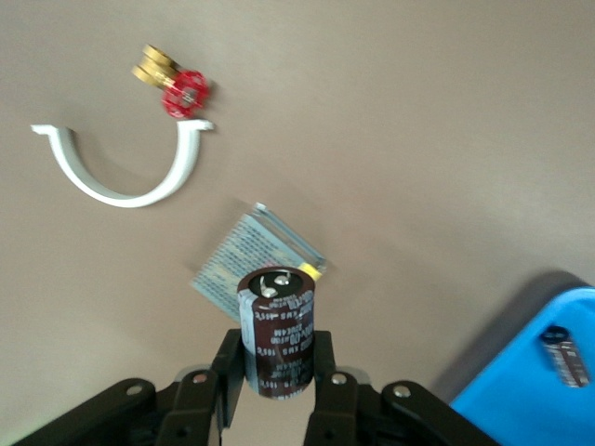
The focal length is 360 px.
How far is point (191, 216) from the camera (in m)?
0.42
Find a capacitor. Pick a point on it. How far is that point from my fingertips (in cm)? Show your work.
Where the fingertips would meet: at (277, 363), depth ≈ 16.4 cm
Capacitor: at (276, 331), depth ≈ 13.2 cm
Ahead = object depth - fingertip depth = 13.2 - 16.4 = -3.2 cm
Right of the fingertips ≈ 0.2 cm
Down from the fingertips ≈ -2.4 cm
Distance = √(ahead² + right² + down²) = √((-3.2)² + 0.2² + (-2.4)²) = 4.0 cm
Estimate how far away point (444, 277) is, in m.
0.41
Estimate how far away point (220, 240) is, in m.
0.43
